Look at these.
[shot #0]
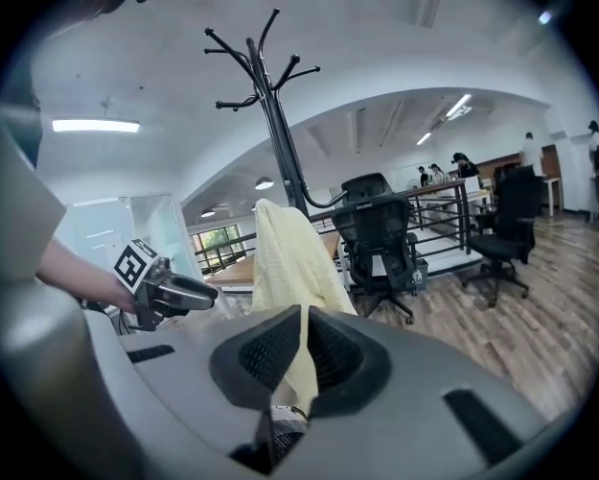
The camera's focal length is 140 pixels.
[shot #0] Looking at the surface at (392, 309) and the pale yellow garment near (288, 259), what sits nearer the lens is the pale yellow garment near (288, 259).
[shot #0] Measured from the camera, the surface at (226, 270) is 1.19 m away.
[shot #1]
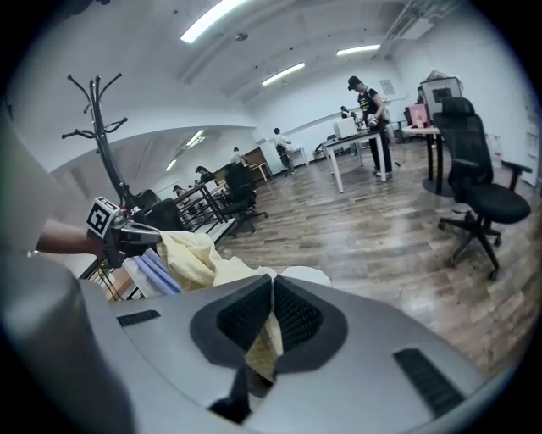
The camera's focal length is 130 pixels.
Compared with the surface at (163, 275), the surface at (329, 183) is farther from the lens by 1.89 m.
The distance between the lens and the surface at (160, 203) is 0.90 m.
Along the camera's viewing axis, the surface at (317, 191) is 2.23 m out.
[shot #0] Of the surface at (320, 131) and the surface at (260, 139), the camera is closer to the surface at (260, 139).
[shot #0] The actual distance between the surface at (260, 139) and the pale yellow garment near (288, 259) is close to 2.07 m.
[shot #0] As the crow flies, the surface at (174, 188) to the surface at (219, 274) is 2.88 m.
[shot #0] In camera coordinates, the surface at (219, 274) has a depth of 1.15 m.
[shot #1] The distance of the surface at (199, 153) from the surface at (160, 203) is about 6.14 m.
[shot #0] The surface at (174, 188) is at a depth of 2.55 m.
